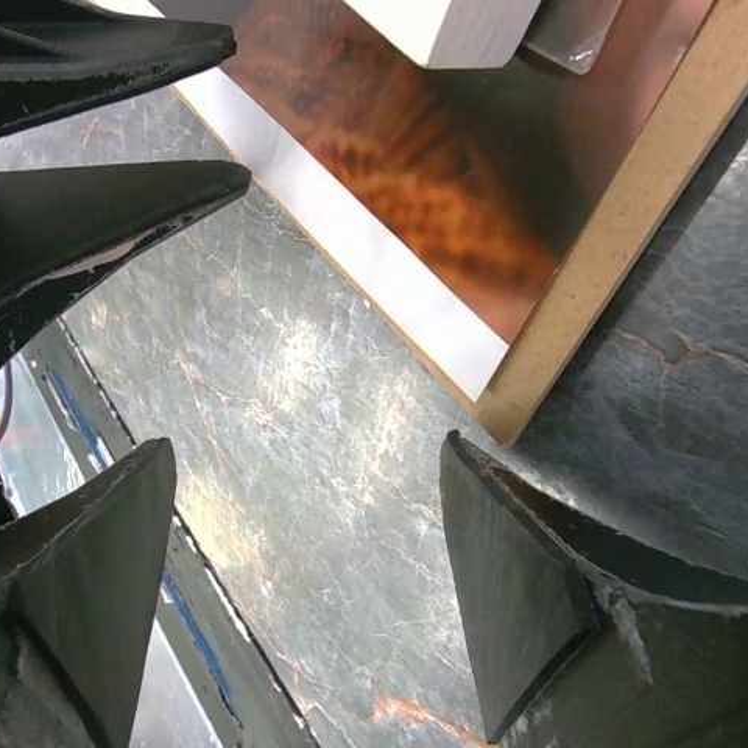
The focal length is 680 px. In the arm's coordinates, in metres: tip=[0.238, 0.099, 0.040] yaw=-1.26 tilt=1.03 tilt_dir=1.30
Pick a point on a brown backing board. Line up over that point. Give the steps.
Brown backing board: pixel (745, 30)
Where the gripper would land: (425, 410)
Offset right in the image ≈ 0.060 m
Offset up in the image ≈ 0.082 m
Image right, in the arm's axes = (cos(yaw), sin(yaw)) = (cos(-1.26), sin(-1.26)) = (0.306, -0.952)
Image up, in the arm's axes = (-sin(yaw), cos(yaw)) = (0.952, 0.306)
Move = offset right × image right + offset up × image up = 0.060 × (0.306, -0.952) + 0.082 × (0.952, 0.306) = (0.096, -0.032) m
Goal = tip + move = (0.238, 0.099) + (0.096, -0.032) = (0.334, 0.067) m
Length of the move = √(0.096² + (-0.032)²) = 0.101 m
Lined up to begin with (within 0.02 m)? 0.101 ≥ 0.02, so no
